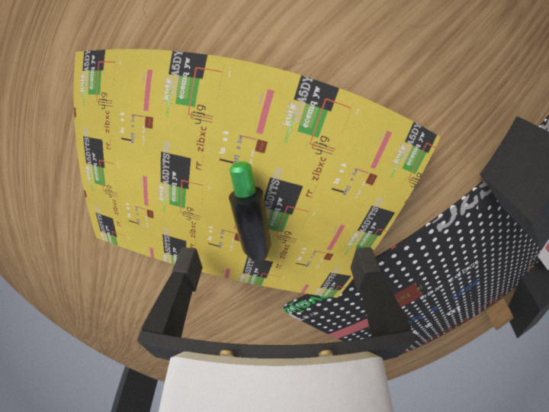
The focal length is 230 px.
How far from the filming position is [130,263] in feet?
0.53

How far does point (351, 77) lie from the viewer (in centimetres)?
8.5

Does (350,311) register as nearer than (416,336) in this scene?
Yes

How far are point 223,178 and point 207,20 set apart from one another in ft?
0.24

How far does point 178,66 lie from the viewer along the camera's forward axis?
0.240ft

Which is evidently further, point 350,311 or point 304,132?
point 350,311

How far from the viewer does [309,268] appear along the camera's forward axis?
0.433 feet

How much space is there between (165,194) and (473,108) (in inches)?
6.81

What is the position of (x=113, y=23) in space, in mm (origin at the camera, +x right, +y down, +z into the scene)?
(-80, -91, 67)

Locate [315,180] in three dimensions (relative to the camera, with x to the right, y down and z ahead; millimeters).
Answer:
(18, -11, 100)

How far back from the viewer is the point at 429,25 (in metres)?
0.07

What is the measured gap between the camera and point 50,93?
0.08m

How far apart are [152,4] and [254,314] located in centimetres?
23.2

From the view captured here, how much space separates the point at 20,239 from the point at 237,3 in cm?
37.3

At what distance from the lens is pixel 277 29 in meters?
0.07

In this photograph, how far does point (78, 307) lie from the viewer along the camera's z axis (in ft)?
0.82

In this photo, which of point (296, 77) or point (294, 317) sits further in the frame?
point (294, 317)
